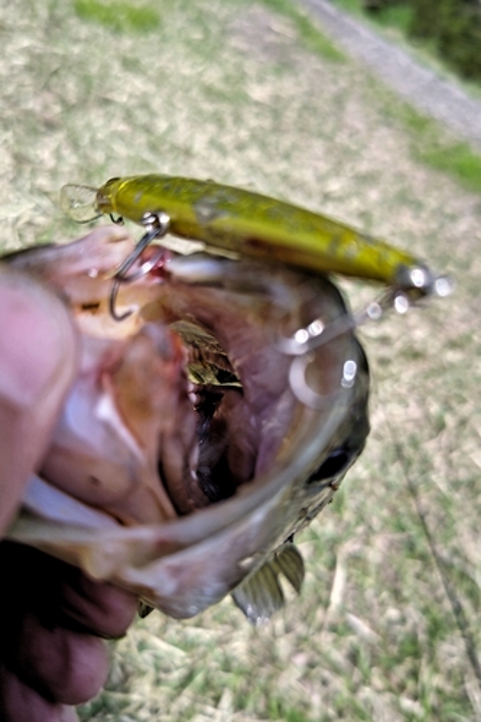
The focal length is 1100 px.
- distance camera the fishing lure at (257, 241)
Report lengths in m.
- 0.225 m
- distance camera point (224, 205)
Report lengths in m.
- 0.231 m
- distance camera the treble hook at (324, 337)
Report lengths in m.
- 0.234 m
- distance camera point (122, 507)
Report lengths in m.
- 0.250 m
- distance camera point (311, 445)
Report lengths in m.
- 0.228 m
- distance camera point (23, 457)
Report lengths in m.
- 0.214 m
